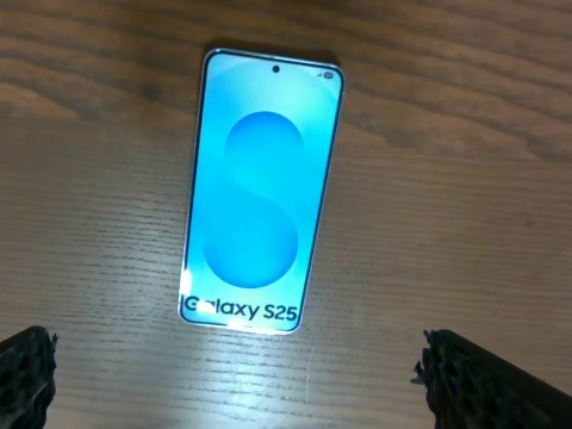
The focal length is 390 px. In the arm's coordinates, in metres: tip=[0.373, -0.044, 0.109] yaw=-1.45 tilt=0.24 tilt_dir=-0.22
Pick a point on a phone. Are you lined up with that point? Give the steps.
Phone: at (271, 94)
Going straight down, the gripper lands at: (219, 229)
Error right in the picture ≈ 0.025 m
Error up in the picture ≈ 0.068 m
Picture right, in the arm's axes = (cos(yaw), sin(yaw)) = (cos(-1.45), sin(-1.45)) = (0.121, -0.993)
Picture up, in the arm's axes = (-sin(yaw), cos(yaw)) = (0.993, 0.121)
Move = error right * picture right + error up * picture up = 0.025 * (0.121, -0.993) + 0.068 * (0.993, 0.121) = (0.071, -0.017) m
Target = tip + move = (0.373, -0.044) + (0.071, -0.017) = (0.444, -0.061) m
Length of the move = sqrt(0.071^2 + (-0.017)^2) = 0.073 m
Lined up (within 0.02 m)? 0.073 >= 0.02, so no
